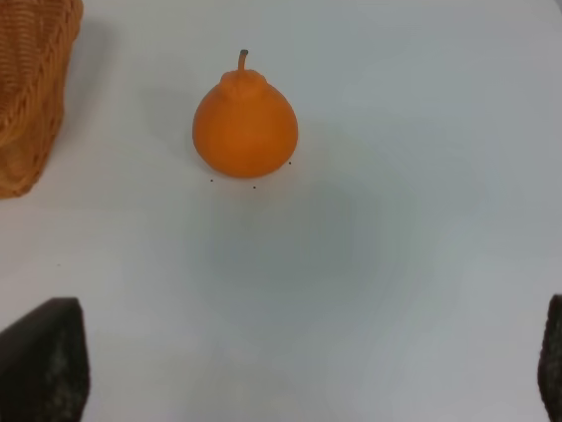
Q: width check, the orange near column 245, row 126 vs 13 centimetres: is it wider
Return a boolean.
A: false
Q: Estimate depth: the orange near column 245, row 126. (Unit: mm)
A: 455 millimetres
